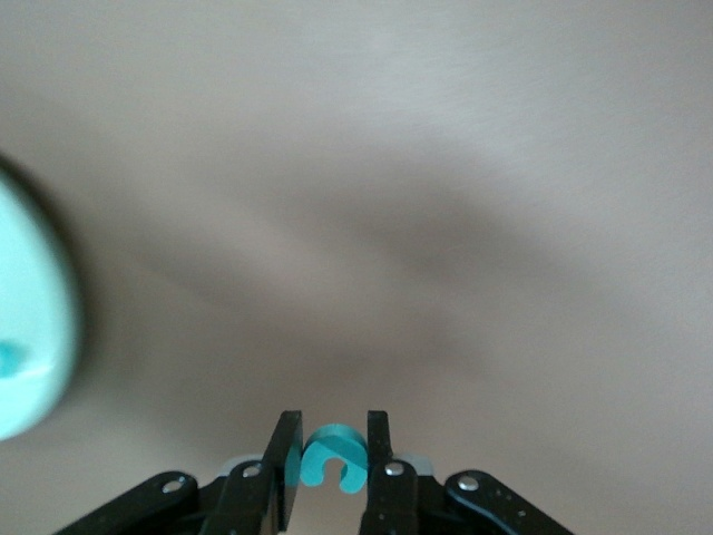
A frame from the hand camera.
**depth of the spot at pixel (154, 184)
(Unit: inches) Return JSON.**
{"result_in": 8.9}

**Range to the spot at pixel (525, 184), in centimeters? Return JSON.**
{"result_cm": 20.1}

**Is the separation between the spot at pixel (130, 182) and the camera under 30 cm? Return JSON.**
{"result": true}

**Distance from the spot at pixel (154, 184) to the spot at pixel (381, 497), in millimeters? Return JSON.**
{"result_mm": 194}

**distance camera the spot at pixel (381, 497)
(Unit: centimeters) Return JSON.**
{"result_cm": 10.2}

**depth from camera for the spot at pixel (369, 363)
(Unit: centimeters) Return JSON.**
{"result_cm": 23.6}

